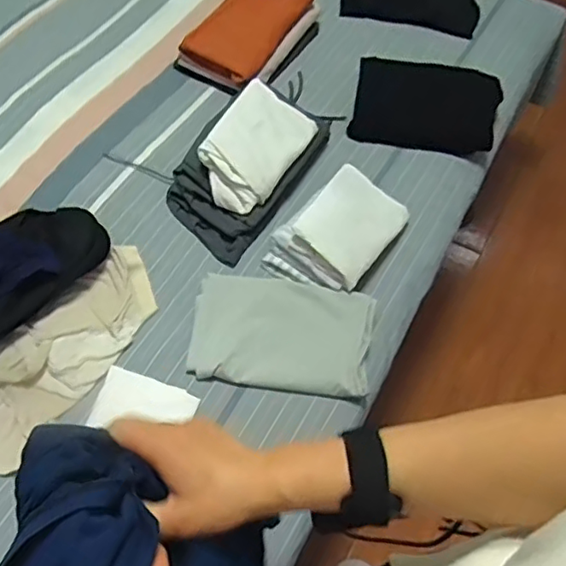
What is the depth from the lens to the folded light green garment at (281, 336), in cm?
91.1
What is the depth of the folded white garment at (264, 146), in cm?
101.1
